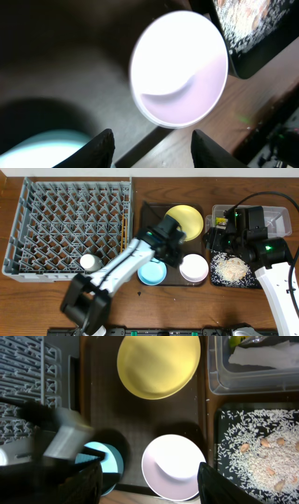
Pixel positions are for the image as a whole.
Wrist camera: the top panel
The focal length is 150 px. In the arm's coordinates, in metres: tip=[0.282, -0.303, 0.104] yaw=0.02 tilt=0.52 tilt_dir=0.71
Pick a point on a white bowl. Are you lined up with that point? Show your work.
White bowl: at (180, 70)
Spot straight below the gripper: (117, 101)
Gap right in the image ≈ 0.084 m
Gap up in the image ≈ 0.038 m
Image right, in the arm's axes = (cos(yaw), sin(yaw)) = (cos(0.02), sin(0.02)) = (1.000, 0.020)
Image up, in the arm's axes = (-sin(yaw), cos(yaw)) = (-0.020, 1.000)
Move = gap right × image right + gap up × image up = 0.084 × (1.000, 0.020) + 0.038 × (-0.020, 1.000) = (0.083, 0.040) m
New position = tip + move = (0.282, -0.303) + (0.083, 0.040) = (0.365, -0.263) m
Length of the move = √(0.083² + 0.040²) = 0.092 m
Lined up (within 0.02 m)? 0.092 ≥ 0.02, so no
